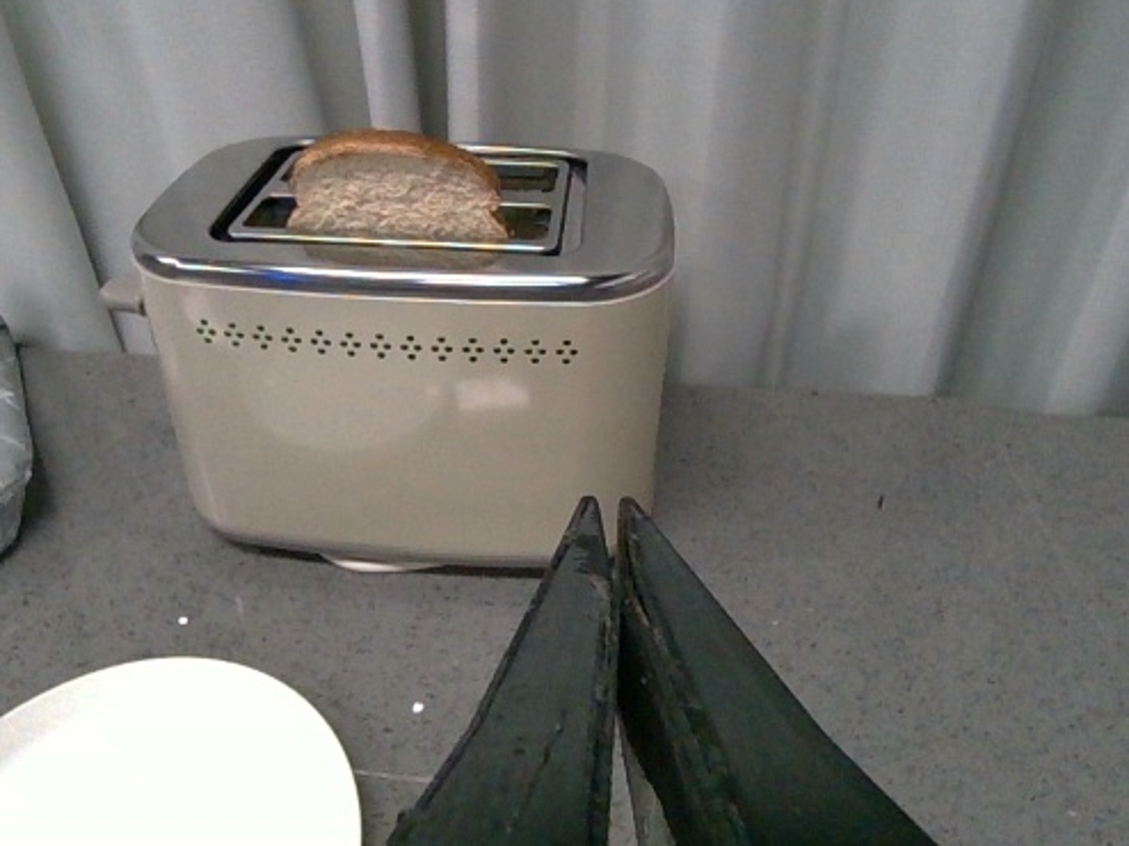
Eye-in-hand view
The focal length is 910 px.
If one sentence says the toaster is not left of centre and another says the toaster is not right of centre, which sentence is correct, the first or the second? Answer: the second
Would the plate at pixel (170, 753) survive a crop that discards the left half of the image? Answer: no
